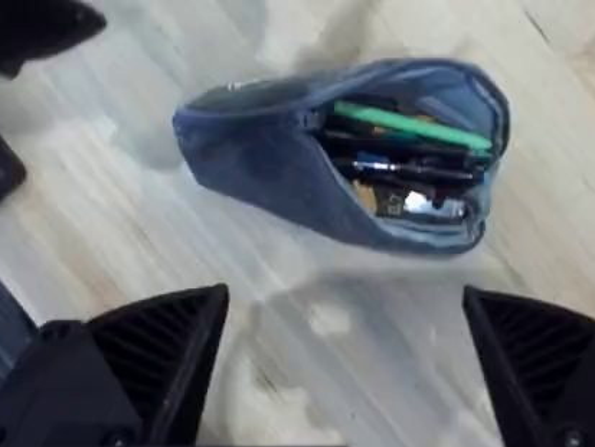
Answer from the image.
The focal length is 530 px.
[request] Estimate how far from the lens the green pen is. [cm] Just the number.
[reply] 36.4
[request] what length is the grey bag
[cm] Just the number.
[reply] 22.1
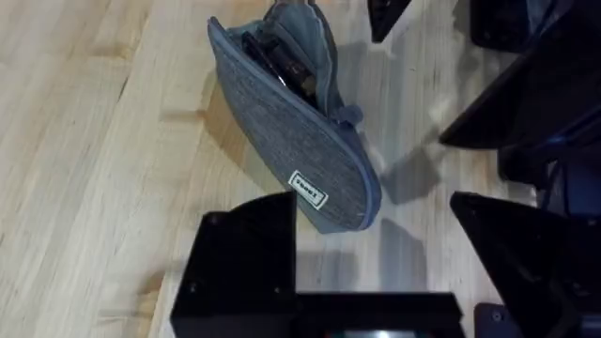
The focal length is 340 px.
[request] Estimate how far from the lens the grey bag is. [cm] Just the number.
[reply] 27.3
